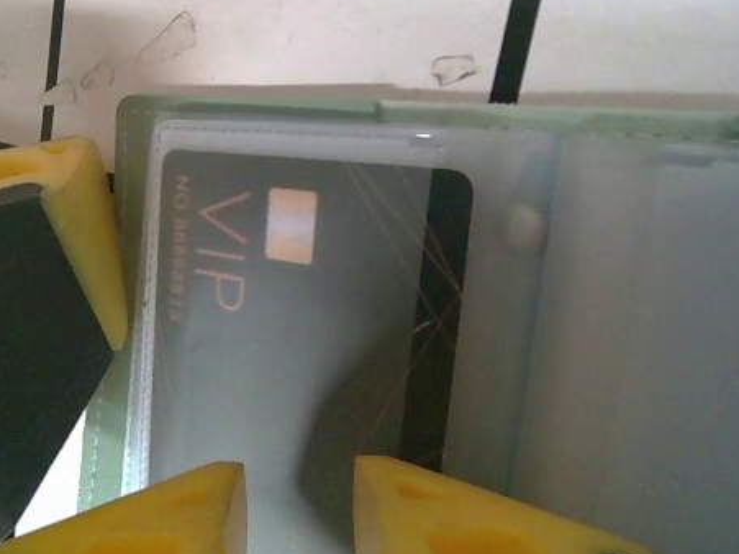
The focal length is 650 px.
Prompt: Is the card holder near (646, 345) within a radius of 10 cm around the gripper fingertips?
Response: Yes.

